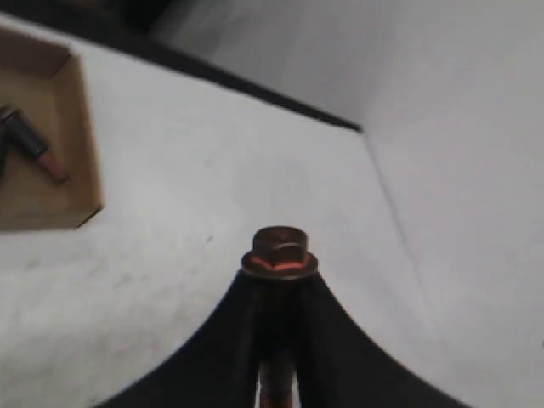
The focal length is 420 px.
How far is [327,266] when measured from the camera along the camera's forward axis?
1.949 feet

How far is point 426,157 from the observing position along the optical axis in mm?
762

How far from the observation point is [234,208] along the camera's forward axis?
20.12 inches

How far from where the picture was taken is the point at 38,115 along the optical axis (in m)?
0.378

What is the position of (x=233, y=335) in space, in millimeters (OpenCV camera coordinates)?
(-8, 29, 81)

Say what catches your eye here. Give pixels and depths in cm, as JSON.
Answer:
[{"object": "copper bolt", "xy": [279, 254], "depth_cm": 10.6}]

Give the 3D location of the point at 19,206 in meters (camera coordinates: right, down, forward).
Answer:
(-0.199, 0.016, 0.333)

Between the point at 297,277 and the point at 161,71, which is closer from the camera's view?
the point at 297,277

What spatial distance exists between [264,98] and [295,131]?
0.075 m

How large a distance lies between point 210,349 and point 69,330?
0.971ft

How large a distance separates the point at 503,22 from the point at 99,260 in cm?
68.0

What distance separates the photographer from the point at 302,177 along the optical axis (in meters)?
0.653

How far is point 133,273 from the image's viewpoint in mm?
380

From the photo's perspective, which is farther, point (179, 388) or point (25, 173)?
point (25, 173)

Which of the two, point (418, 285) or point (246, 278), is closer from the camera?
point (246, 278)

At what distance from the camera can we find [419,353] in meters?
0.662

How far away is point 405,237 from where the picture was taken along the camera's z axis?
0.786 m

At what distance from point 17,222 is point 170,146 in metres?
0.194
